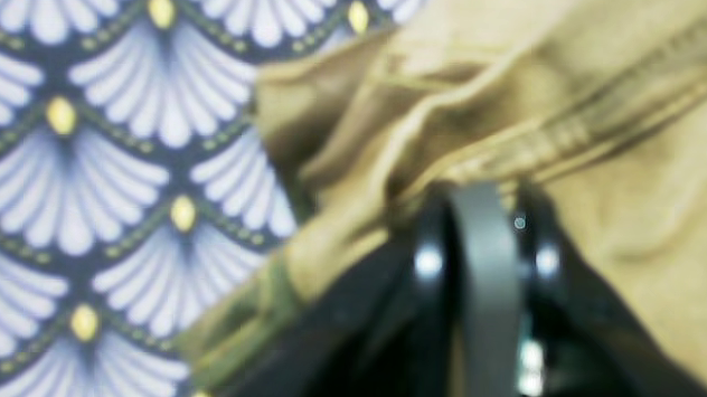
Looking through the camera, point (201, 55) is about 13.0 centimetres away.
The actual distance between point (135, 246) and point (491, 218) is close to 7.0 centimetres.
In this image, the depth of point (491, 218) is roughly 9.6 centimetres.
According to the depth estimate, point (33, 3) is 12.8 centimetres from the camera.
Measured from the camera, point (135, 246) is 12.6 centimetres away.
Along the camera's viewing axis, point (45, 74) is 12.7 centimetres out.
